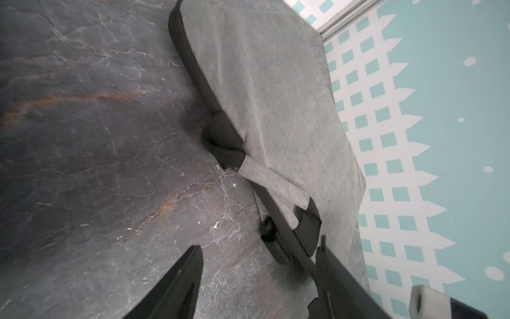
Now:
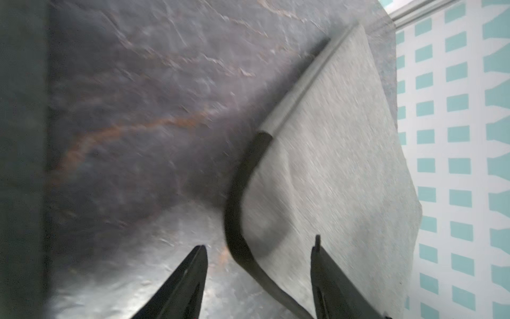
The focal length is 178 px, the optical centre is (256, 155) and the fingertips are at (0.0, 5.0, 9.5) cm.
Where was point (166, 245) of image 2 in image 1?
[103, 195]
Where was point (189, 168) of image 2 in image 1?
[123, 134]
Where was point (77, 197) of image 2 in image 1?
[15, 149]
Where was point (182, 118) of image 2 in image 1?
[115, 95]
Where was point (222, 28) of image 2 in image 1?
[150, 31]
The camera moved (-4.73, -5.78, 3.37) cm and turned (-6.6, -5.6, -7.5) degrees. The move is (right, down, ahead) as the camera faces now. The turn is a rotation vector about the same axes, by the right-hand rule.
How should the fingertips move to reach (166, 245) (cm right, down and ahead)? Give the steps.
Same point in image 1: (103, 195)
Lens distortion: small
Without the rotation = (103, 195) rotated by (6.6, 5.6, 7.5) degrees = (130, 154)
Parallax in y = 154 - 245 = -91 px
Pixels from centre = 154 - 155 = -1 px
Depth = (focal length * move down - pixels from centre * move ahead) / parallax = (178 * (-5.78) - (-1) * 3.37) / (-91) = (-1028.84 - (-3.37)) / (-91) = -1025.47 / (-91) = 11.3 cm
Right of the camera: about -5.7 cm
Down from the camera: about 5.3 cm
From the fingertips = (right, down, depth) - fingertips = (-5.7, 5.3, 11.3) - (0.0, 5.0, 9.5) = (-5.7, 0.3, 1.8) cm
If I closed now, would that point be between the fingertips? no
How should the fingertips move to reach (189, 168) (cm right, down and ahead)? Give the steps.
Same point in image 1: (123, 134)
Lens distortion: small
Without the rotation = (123, 134) rotated by (6.6, 5.6, 7.5) degrees = (150, 99)
Parallax in y = 99 - 168 = -69 px
Pixels from centre = 99 - 155 = -56 px
Depth = (focal length * move down - pixels from centre * move ahead) / parallax = (178 * (-5.78) - (-56) * 3.37) / (-69) = (-1028.84 - (-188.72)) / (-69) = -840.12 / (-69) = 12.2 cm
Right of the camera = (x - centre x) * depth / focal length = (189 - 256) * 12.2 / 178 = -4.6 cm
Down from the camera = (y - centre y) * depth / focal length = (168 - 155) * 12.2 / 178 = 0.9 cm
From the fingertips = (right, down, depth) - fingertips = (-4.6, 0.9, 12.2) - (0.0, 5.0, 9.5) = (-4.6, -4.1, 2.7) cm
If I closed now, would that point be between the fingertips? no
